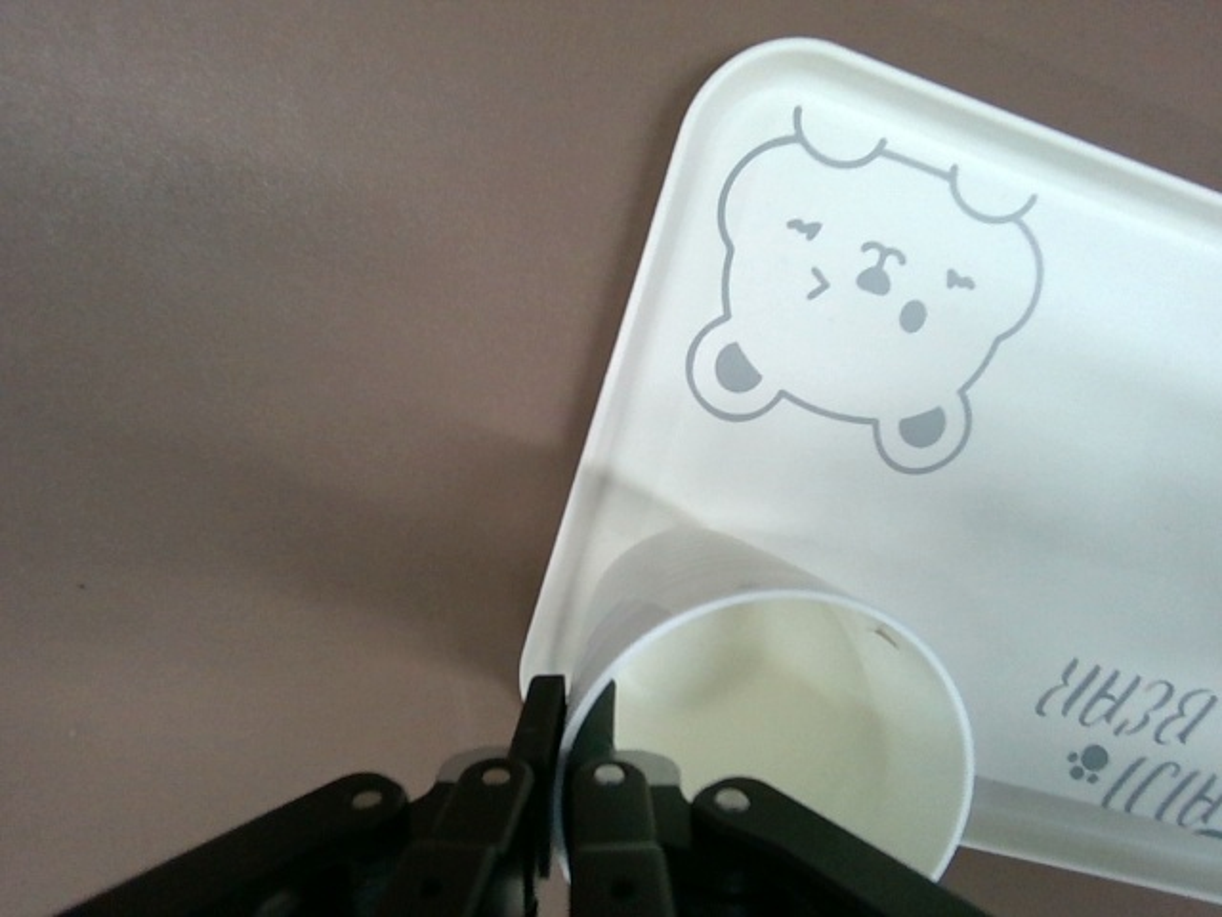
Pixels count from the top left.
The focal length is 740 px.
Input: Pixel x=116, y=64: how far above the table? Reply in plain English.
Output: It's 0.0 centimeters up.
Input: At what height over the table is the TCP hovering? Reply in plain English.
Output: The drop is 7.4 centimeters.
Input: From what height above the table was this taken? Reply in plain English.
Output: It's 22.2 centimeters up.
